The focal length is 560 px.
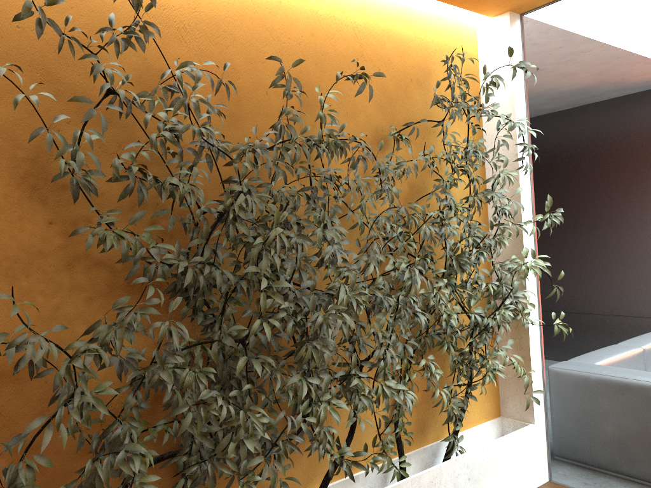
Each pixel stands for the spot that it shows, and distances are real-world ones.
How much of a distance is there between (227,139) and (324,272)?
824 mm

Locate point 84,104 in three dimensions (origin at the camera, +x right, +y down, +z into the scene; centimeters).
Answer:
(-94, -55, 220)

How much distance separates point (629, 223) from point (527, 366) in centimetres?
339

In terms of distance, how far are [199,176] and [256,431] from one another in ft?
3.66

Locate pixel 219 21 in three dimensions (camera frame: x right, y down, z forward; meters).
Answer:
(-0.48, -1.02, 2.58)

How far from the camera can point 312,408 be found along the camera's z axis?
267 centimetres

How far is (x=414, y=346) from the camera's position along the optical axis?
317 cm

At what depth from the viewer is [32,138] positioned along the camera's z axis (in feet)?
6.29

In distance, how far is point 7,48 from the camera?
2049 mm

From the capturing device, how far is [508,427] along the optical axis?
3674 millimetres

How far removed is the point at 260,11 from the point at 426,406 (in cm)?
234

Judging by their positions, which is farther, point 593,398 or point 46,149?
point 593,398

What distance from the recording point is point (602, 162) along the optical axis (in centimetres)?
629

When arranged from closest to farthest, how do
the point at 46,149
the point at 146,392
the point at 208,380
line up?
the point at 146,392, the point at 46,149, the point at 208,380

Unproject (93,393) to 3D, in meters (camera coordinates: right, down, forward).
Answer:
(-0.74, 0.48, 1.81)

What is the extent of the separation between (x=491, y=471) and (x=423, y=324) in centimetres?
113

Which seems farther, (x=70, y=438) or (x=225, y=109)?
(x=225, y=109)

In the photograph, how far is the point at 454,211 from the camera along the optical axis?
312 cm

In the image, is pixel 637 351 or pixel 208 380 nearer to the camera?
pixel 208 380

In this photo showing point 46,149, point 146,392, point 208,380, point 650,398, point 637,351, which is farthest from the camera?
point 637,351

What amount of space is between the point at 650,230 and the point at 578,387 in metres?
2.98

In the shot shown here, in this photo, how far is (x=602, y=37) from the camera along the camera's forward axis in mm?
4250

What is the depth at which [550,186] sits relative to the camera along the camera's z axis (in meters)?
6.81
